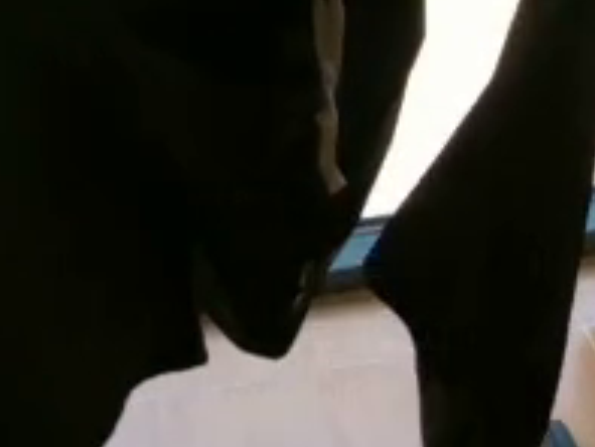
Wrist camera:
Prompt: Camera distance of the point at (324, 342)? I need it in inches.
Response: 58.1 inches

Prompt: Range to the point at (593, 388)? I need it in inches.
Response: 56.5 inches

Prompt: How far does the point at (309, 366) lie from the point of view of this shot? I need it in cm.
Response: 144.7 centimeters

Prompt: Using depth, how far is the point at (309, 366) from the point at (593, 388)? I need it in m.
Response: 0.412 meters

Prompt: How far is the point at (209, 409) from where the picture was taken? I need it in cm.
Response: 138.7 centimeters

